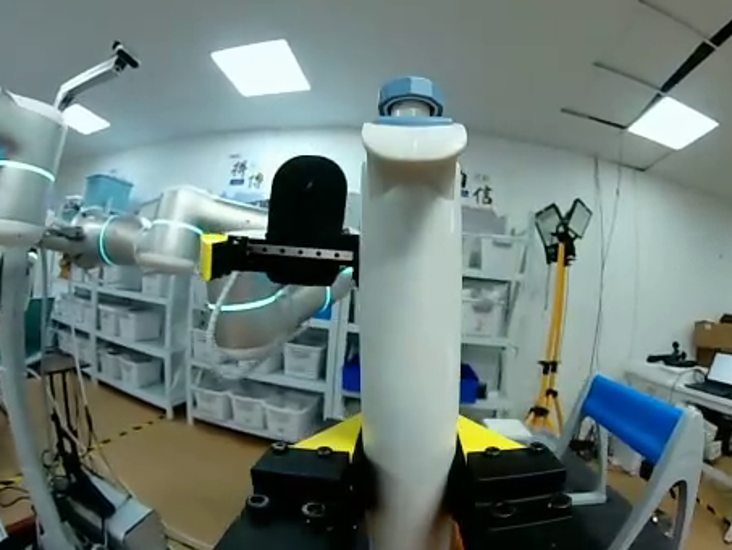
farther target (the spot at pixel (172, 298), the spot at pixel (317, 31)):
the spot at pixel (172, 298)
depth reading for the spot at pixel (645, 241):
2.33 m
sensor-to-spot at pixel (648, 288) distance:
2.28 m
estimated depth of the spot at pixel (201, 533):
1.09 m
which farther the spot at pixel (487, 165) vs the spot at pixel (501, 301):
the spot at pixel (487, 165)
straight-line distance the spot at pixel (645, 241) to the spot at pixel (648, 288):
0.44 m
